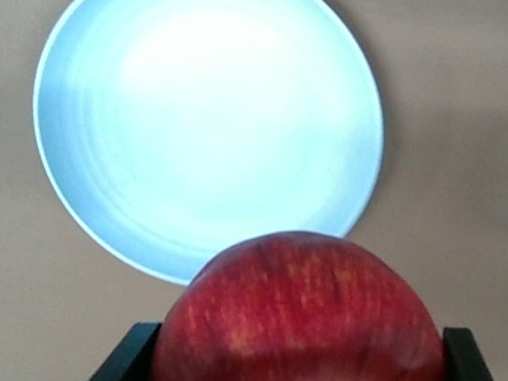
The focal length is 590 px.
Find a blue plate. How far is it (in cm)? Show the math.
Location: (207, 105)
Edges: (43, 158), (365, 58)
Span in the image = sqrt((365 - 43)^2 + (158 - 58)^2) = 337 px
Physical span ≈ 19.9 cm
Depth = focal length * physical span / span in the image = 590 * 19.9 / 337 = 34.8 cm
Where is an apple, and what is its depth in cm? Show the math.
Location: (298, 369)
Edges: (151, 368), (443, 368)
Span in the image = 443 - 151 = 292 px
Physical span ≈ 6.8 cm
Depth = focal length * physical span / span in the image = 590 * 6.8 / 292 = 13.7 cm
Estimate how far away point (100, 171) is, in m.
0.36
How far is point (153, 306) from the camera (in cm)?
40.3
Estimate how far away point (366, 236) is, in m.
0.38
